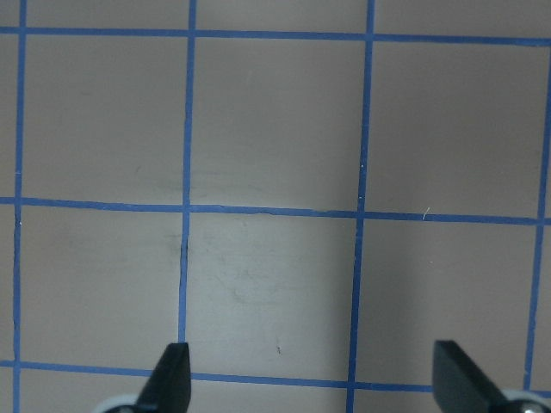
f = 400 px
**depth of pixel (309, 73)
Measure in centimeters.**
About 53.8 centimeters.

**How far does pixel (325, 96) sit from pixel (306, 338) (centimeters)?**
About 33.4 centimeters.

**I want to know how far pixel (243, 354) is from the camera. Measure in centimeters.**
About 56.0 centimeters.

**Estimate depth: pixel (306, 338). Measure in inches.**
About 21.9 inches.

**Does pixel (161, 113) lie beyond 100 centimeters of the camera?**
No.

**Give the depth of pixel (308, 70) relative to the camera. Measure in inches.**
About 21.2 inches.

